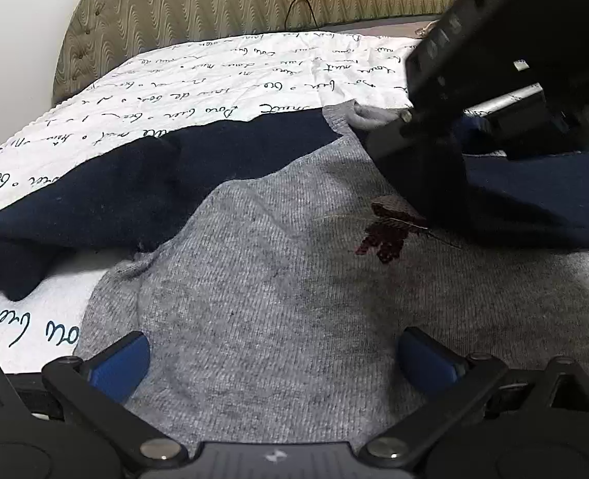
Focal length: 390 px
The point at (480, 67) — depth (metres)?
0.108 metres.
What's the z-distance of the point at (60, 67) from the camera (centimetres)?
66.5 centimetres.
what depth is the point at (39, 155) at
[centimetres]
29.3 centimetres.
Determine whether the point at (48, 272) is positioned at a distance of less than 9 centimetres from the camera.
No.
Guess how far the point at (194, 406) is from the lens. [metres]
0.119 metres.
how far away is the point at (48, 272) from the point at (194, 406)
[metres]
0.122 metres.
